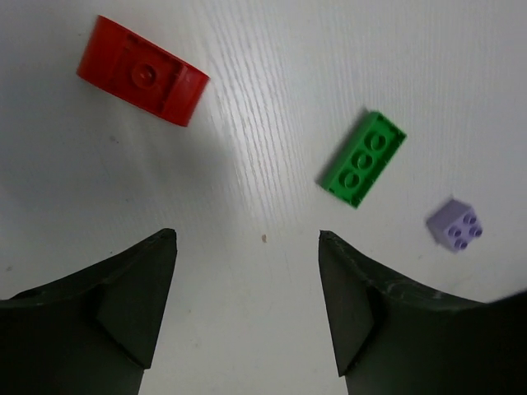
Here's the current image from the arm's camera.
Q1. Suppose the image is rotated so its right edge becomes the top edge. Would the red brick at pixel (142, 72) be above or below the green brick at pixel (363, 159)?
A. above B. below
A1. B

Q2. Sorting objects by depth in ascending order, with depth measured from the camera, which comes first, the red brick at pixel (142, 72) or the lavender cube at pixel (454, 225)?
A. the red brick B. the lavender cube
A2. A

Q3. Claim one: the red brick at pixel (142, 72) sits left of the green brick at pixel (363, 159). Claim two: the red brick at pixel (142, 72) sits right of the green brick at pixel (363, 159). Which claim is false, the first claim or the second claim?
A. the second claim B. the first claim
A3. A

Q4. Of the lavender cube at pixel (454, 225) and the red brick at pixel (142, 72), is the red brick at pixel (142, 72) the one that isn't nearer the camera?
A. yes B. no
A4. B

